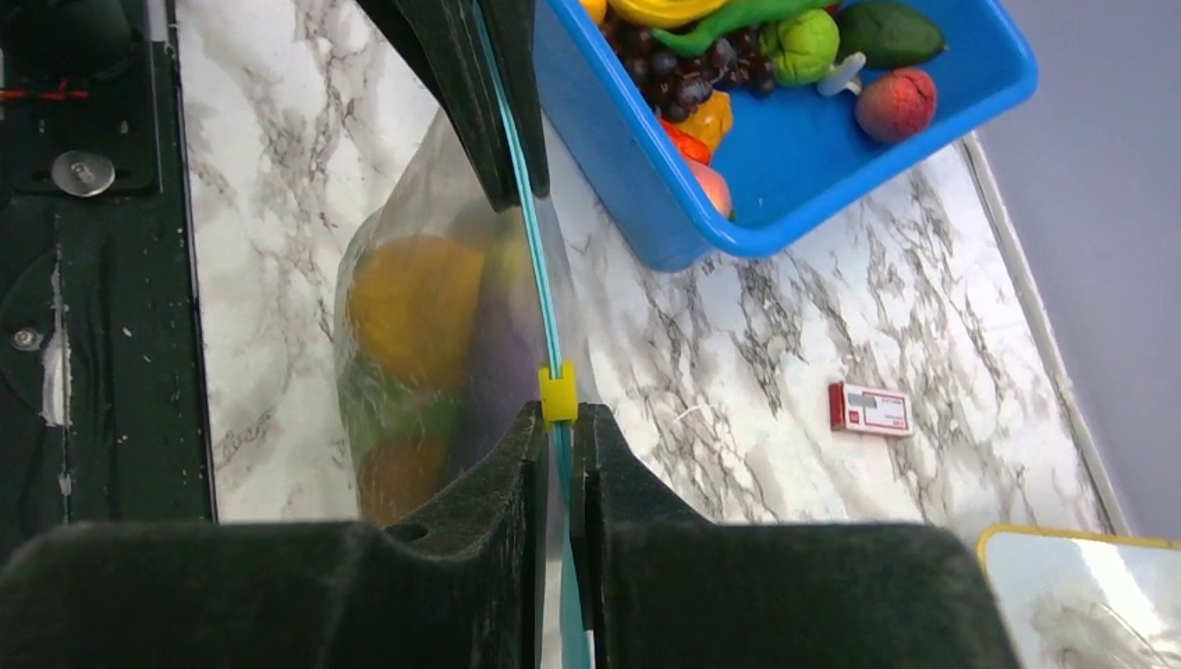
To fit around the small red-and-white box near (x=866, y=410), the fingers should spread 36 mm.
